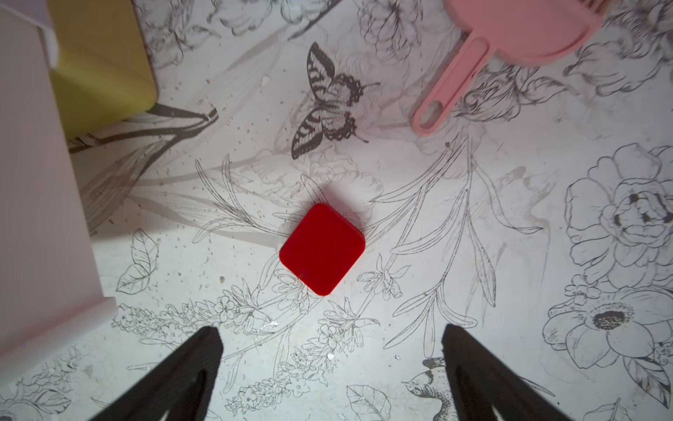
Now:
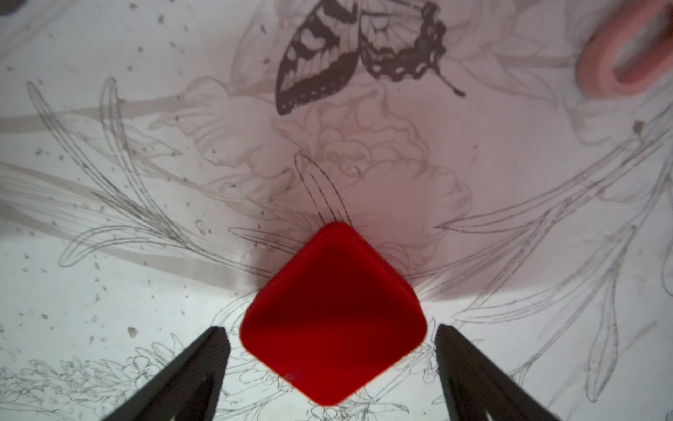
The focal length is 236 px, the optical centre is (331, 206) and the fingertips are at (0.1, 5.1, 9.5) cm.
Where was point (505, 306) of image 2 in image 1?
[416, 242]
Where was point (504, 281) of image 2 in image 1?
[411, 227]
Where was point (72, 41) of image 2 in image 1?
[215, 143]
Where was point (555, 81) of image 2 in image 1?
[404, 132]
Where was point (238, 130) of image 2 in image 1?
[276, 168]
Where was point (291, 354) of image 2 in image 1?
[303, 263]
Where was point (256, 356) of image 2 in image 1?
[287, 266]
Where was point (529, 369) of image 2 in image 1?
[444, 284]
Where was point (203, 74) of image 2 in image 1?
[263, 148]
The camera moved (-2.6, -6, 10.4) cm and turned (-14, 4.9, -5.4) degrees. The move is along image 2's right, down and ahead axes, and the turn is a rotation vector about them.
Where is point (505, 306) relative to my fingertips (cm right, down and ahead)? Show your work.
In image 1: (416, 242)
Lens distortion: small
With the camera's turn undone = (416, 242) rotated by (14, -4.9, 5.4) degrees = (392, 190)
Disparity in y = 190 - 306 = -116 px
Pixels from centre = 190 - 206 = -16 px
Depth = (focal length * move down - pixels from centre * move ahead) / disparity = (236 * (-6) - (-16) * 10.4) / (-116) = (-1416 - (-166.4)) / (-116) = -1249.6 / (-116) = 10.8 cm
Right of the camera ~ 8.0 cm
Down from the camera ~ 4.2 cm
From the fingertips = (right, down, depth) - fingertips = (8.0, 4.2, 10.8) - (0.1, 5.1, 9.5) = (7.9, -0.9, 1.3) cm
Between the fingers? no
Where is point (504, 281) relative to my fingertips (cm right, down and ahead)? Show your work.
In image 1: (411, 227)
Lens distortion: small
With the camera's turn undone = (411, 227) rotated by (14, -4.9, 5.4) degrees = (390, 176)
Disparity in x = 390 - 504 = -114 px
Pixels from centre = 390 - 331 = 59 px
Depth = (focal length * move right - pixels from centre * move ahead) / disparity = (236 * (-2.6) - 59 * 10.4) / (-114) = (-613.6 - 613.6) / (-114) = -1227.2 / (-114) = 10.8 cm
Right of the camera ~ 7.9 cm
Down from the camera ~ 3.2 cm
From the fingertips = (right, down, depth) - fingertips = (7.9, 3.2, 10.8) - (0.1, 5.1, 9.5) = (7.8, -1.9, 1.3) cm
Between the fingers? no
